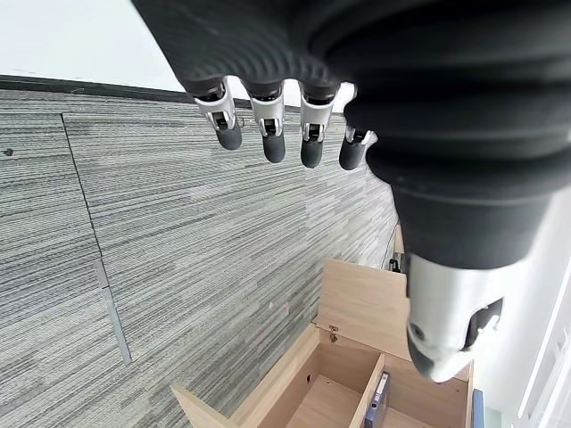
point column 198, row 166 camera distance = 0.8 m.
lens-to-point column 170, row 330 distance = 0.8 m.
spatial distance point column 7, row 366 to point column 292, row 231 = 1.0 m.
